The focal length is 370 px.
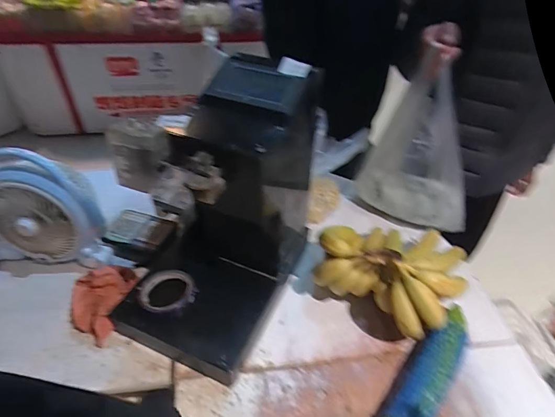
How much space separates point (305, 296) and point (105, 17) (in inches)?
81.25

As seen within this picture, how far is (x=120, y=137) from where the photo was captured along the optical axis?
47.9 cm

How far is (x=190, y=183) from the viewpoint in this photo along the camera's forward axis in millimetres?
457

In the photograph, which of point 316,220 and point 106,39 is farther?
point 106,39

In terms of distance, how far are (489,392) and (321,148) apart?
558mm

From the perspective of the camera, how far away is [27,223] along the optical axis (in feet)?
2.326

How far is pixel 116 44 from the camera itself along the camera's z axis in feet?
6.761

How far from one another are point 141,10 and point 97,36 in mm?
282

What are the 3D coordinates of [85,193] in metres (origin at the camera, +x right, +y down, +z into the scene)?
(-0.373, -0.030, 0.724)

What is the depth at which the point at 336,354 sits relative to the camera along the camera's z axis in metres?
0.665

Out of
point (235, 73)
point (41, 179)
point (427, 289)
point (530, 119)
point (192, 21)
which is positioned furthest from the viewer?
point (192, 21)

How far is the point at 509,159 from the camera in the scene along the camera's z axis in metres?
0.925

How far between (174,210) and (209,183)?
5.6 cm

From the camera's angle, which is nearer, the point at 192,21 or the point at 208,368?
the point at 208,368

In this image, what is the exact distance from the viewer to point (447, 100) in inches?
27.35

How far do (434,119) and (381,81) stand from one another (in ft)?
1.423

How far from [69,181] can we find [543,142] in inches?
42.77

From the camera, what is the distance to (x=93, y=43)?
2033 millimetres

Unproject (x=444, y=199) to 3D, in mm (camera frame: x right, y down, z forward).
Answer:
(364, -19, 812)

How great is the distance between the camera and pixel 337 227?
0.751 m

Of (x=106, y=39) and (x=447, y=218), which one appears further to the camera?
(x=106, y=39)

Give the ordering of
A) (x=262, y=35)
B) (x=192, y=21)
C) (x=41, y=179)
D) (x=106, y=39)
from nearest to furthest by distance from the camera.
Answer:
1. (x=41, y=179)
2. (x=262, y=35)
3. (x=192, y=21)
4. (x=106, y=39)

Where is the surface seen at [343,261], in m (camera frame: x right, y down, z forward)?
(0.113, 0.091, 0.642)
